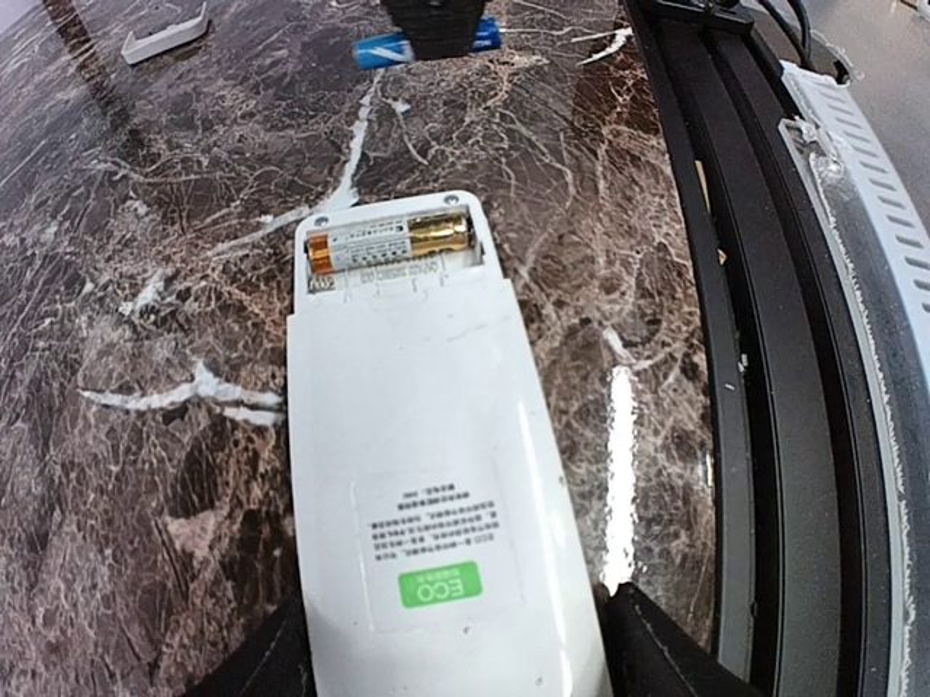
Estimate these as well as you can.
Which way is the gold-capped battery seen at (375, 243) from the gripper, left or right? Easy: left.
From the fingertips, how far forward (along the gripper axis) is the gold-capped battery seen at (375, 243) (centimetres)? Roughly 6.5 centimetres.
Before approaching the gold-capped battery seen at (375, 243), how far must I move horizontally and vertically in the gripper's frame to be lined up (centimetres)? The gripper should go 2.3 centimetres left and 6.1 centimetres up.
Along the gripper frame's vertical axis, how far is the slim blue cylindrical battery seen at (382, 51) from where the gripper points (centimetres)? Shift 11.4 centimetres up.
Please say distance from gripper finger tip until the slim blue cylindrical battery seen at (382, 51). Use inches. The gap is 5.7 inches.
